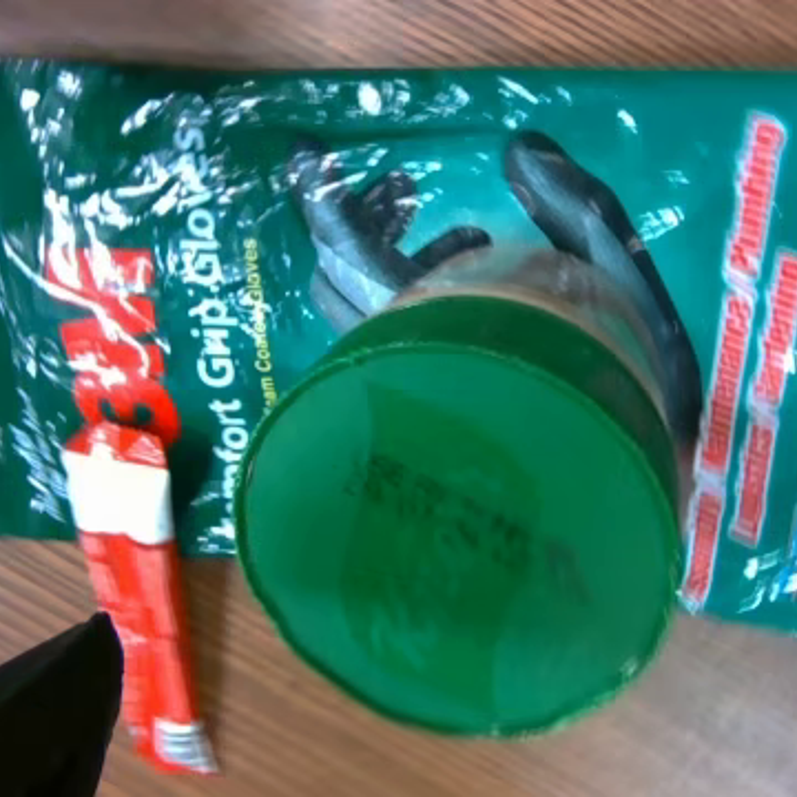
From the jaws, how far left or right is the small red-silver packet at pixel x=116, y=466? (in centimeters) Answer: Roughly 9.5 cm to the left.
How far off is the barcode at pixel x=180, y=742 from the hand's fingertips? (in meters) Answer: The fingertips are 0.202 m from the barcode at pixel x=180, y=742.
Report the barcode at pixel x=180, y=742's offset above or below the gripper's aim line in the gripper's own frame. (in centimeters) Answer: The up/down offset of the barcode at pixel x=180, y=742 from the tool axis, in the gripper's frame, is 14.1 cm down.
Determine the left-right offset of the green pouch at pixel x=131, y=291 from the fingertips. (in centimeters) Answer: 8.6 cm to the left or so.
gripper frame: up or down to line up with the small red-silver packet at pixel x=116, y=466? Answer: In the gripper's frame, the vertical direction toward the small red-silver packet at pixel x=116, y=466 is down.
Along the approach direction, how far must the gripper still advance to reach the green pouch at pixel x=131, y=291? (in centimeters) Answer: Still 10.5 cm.
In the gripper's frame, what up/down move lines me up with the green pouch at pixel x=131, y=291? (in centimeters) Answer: The TCP, moving up or down in the gripper's own frame to center on the green pouch at pixel x=131, y=291, needs to go 2.0 cm up.
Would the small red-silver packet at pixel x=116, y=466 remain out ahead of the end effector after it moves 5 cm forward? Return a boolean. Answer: true
